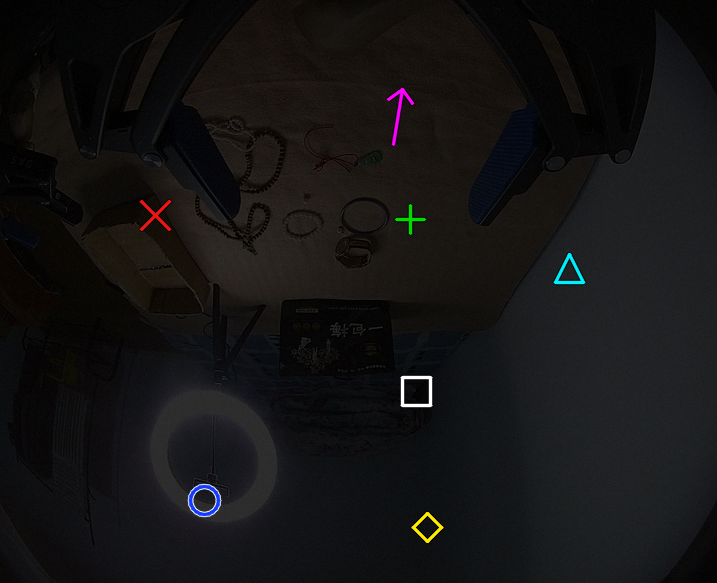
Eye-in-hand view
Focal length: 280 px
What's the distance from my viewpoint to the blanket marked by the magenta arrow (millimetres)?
Maybe 233 millimetres.
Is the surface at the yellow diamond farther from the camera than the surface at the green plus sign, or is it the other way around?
The surface at the yellow diamond is the farther one.
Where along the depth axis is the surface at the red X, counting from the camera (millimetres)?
319 millimetres, roughly.
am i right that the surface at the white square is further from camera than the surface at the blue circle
Yes
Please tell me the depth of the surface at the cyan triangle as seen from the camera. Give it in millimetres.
Its depth is about 390 millimetres.
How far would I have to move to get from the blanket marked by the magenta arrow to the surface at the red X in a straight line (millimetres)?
375 millimetres
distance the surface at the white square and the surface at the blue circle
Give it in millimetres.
It's about 1200 millimetres.
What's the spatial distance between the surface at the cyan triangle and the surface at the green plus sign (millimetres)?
The distance is about 309 millimetres.
